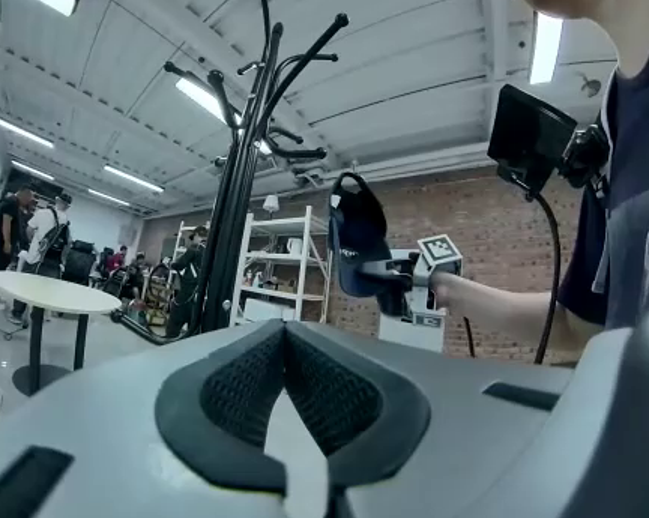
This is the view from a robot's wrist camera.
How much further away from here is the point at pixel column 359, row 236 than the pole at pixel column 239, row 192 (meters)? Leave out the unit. 0.21
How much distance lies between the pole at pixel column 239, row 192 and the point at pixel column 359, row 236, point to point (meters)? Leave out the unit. 0.30
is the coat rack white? no, it's black.
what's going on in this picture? someone is using a hand-held gripper to hold a dark blue cap near a black coat rack, in a big room with a brick wall, white shelves and people in the background.
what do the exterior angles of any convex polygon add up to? 360 degrees
